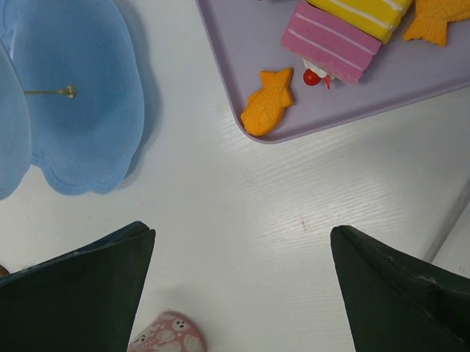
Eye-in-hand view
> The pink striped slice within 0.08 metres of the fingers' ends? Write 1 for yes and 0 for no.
0
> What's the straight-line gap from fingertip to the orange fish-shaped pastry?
0.15 metres
